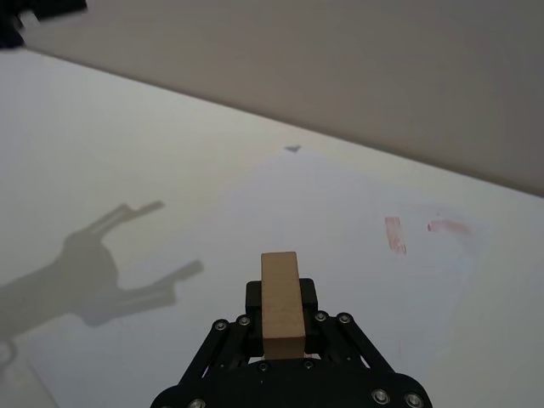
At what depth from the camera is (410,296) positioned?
0.778ft

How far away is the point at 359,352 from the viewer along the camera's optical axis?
128 millimetres

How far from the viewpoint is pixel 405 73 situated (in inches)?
12.22

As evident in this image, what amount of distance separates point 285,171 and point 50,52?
0.53m

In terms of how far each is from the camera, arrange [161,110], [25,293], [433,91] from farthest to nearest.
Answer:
1. [161,110]
2. [433,91]
3. [25,293]

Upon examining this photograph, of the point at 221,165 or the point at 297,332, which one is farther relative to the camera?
the point at 221,165

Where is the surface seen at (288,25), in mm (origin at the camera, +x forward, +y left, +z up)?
(340, -18, 183)

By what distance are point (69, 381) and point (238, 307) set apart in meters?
0.11

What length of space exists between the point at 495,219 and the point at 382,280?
0.411 feet

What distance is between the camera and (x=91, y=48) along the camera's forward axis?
52.0 cm

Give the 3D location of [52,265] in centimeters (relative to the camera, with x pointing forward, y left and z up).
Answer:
(26.2, 17.3, -4.9)

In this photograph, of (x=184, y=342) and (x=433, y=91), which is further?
(x=433, y=91)

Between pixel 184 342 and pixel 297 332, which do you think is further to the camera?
pixel 184 342

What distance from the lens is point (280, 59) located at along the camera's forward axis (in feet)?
1.21

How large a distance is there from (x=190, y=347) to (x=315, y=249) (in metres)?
0.12

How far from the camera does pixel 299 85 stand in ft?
1.24

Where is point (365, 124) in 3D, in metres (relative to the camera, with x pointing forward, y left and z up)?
(0.363, -0.103, 0.087)

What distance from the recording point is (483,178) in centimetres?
33.1

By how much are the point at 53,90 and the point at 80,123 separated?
4.72 inches

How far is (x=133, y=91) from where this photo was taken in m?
0.47

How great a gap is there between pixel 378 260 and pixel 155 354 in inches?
6.78

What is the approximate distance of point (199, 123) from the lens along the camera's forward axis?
16.10 inches

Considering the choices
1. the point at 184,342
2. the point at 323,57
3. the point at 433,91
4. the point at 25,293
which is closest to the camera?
the point at 184,342
